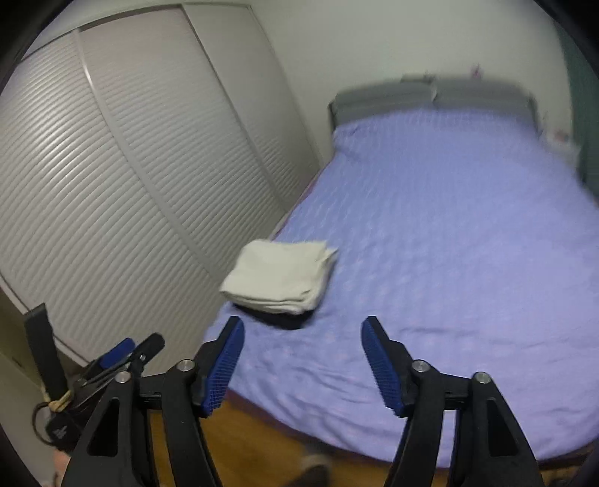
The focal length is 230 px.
Prompt: does the camera sit more than 65 cm from the grey headboard at pixel x=430, y=95
Return a boolean.
Response: True

Prompt: At which pixel can you see a blue bed cover, and how far away, in cm?
Response: x=449, y=244, 61.7 cm

